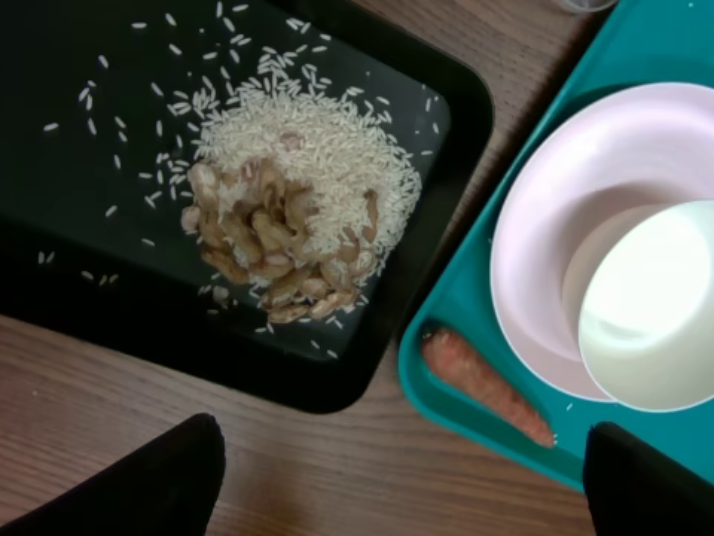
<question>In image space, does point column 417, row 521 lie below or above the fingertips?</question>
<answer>Below.</answer>
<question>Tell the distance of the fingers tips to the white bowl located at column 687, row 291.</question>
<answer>Around 265 millimeters.</answer>
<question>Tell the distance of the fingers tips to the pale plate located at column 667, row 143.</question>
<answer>Around 250 millimeters.</answer>
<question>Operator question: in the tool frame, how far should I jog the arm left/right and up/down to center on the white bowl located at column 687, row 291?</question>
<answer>Right 173 millimeters, down 69 millimeters.</answer>
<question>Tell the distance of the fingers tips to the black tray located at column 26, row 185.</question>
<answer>Around 243 millimeters.</answer>
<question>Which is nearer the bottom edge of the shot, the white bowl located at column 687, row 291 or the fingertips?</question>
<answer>The fingertips.</answer>
